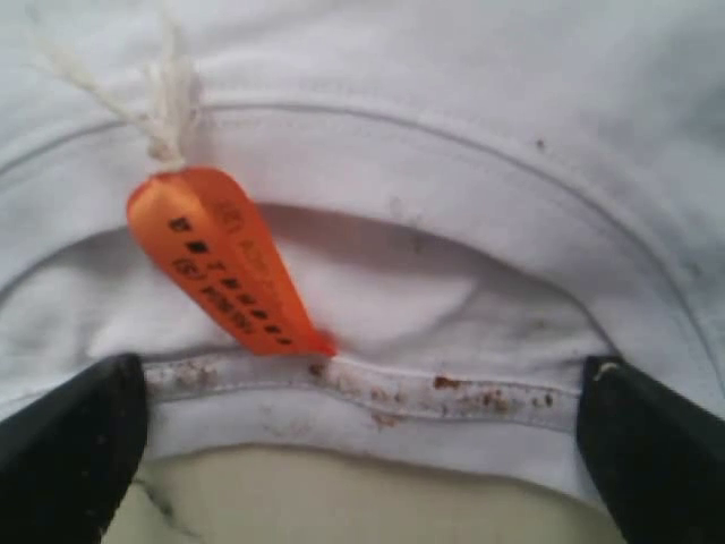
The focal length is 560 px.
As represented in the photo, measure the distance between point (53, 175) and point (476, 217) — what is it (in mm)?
79

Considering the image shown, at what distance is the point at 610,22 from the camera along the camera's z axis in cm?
9.8

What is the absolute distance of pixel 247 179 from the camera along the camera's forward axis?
0.101 m

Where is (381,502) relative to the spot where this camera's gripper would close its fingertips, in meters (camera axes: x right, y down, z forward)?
(0.003, 0.028, 0.012)

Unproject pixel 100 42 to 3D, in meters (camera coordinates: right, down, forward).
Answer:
(-0.045, -0.036, 0.098)

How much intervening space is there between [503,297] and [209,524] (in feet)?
0.289

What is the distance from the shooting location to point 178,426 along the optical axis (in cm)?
12.2

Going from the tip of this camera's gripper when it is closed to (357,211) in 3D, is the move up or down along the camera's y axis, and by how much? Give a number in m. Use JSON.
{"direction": "up", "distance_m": 0.038}

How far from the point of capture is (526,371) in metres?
0.117

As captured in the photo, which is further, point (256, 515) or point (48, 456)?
point (256, 515)

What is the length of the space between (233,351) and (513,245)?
0.061 m

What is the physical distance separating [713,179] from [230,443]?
11.1cm

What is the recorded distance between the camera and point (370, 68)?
99 mm

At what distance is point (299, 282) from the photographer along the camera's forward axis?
0.112m

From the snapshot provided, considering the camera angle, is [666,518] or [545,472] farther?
[545,472]

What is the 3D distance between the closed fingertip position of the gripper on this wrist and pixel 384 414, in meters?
0.005

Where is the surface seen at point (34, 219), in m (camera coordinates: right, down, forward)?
(-0.062, -0.005, 0.108)

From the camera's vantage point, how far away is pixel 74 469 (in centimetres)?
9.2

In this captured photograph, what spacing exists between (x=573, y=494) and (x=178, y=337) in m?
0.094

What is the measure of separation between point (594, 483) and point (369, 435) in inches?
2.01

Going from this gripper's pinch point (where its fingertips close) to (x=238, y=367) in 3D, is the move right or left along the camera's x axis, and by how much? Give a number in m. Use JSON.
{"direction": "left", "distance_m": 0.028}

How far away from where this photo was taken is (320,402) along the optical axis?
4.76 inches

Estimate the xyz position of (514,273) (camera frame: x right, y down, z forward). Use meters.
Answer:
(0.031, 0.005, 0.110)

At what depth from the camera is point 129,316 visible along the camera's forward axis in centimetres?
11.5

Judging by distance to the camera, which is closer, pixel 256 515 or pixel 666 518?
pixel 666 518
